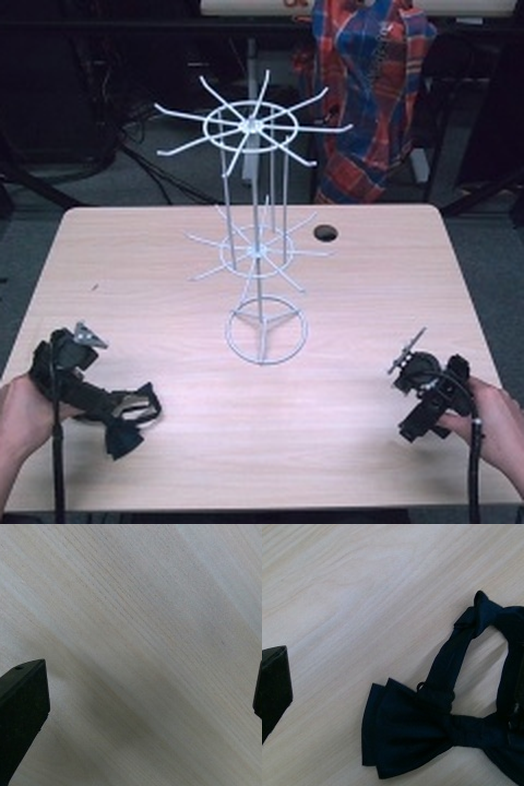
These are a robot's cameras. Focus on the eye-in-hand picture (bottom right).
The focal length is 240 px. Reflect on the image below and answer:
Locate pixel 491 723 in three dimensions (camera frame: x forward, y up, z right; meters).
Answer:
(0.134, -0.038, 0.056)

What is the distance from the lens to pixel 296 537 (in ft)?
0.556

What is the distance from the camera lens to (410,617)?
155 mm

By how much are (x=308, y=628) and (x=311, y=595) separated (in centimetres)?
2.3

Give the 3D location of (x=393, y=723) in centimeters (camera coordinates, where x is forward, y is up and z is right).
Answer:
(13.7, -3.9, 0.0)

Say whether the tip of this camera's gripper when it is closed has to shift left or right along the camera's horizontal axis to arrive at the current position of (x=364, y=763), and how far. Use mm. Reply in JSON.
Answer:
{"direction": "left", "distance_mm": 25}

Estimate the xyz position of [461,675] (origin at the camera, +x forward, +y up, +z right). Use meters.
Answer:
(0.148, -0.013, 0.042)

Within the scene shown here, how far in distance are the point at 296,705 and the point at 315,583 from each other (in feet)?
0.275

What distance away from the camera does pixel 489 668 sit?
0.484 ft

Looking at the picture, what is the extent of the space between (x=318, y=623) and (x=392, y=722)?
8.1 centimetres

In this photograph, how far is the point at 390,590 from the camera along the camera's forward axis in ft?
0.521

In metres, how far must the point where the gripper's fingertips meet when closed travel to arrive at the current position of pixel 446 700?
0.033

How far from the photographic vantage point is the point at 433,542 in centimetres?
16.1

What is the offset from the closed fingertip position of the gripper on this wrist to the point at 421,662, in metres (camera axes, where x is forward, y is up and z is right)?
(0.039, -0.002, 0.010)

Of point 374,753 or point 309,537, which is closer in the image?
point 374,753

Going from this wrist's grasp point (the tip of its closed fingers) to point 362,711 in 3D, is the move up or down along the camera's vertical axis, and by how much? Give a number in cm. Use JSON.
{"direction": "down", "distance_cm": 3.4}

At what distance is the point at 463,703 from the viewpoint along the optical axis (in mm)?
146

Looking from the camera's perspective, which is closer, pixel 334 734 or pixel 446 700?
pixel 446 700

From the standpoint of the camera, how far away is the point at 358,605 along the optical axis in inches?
6.26

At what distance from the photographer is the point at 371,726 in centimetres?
14.2

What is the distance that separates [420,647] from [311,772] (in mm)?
104

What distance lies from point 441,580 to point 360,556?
0.058 metres

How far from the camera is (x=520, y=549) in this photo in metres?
0.156

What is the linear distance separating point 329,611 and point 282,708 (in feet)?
0.286
